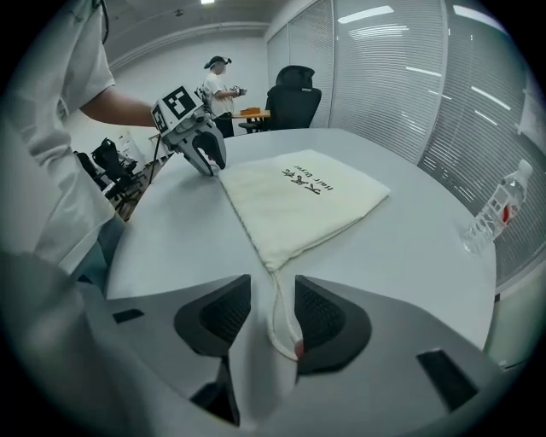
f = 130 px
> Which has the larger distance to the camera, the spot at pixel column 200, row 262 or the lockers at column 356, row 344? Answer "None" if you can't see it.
None
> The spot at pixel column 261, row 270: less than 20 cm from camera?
yes
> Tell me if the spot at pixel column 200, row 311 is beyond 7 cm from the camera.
no
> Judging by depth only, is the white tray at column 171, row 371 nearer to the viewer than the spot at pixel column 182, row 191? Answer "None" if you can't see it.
None
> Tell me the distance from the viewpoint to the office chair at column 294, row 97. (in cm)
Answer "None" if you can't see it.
70.0 cm
